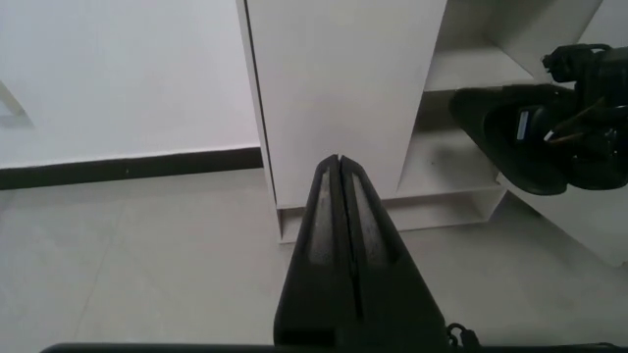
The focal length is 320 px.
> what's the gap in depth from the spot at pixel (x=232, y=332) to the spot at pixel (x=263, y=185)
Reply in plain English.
Compared with the spot at pixel (x=232, y=332), the spot at pixel (x=263, y=185) is farther from the lens by 19.3 cm.
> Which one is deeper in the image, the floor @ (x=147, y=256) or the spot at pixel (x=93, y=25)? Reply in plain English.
Given the spot at pixel (x=93, y=25) and the floor @ (x=147, y=256), the farther one from the lens is the floor @ (x=147, y=256).
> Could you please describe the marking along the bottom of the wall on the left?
A plain dark band runs along the bottom of the wall.
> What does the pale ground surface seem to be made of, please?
Smooth tile, it seems
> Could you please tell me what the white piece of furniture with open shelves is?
A cabinet
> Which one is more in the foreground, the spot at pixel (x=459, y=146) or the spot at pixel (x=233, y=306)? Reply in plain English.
The spot at pixel (x=459, y=146) and the spot at pixel (x=233, y=306) differ in depth, and the closer of them is the spot at pixel (x=233, y=306).
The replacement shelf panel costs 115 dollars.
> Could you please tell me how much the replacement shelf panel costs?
The replacement shelf panel costs 115 dollars.
